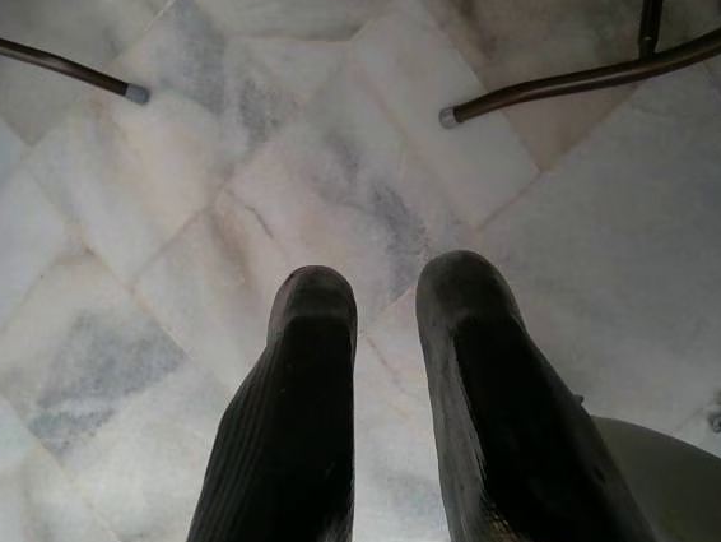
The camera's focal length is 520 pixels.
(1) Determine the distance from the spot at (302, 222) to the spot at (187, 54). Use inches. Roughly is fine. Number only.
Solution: 11
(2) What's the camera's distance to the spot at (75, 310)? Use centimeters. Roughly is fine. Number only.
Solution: 71
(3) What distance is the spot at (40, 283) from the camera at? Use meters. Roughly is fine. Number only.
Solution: 0.73
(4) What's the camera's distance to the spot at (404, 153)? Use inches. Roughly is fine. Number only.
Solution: 26
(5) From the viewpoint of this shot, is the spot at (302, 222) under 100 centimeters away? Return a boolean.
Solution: true
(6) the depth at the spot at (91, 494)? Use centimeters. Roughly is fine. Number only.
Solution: 69
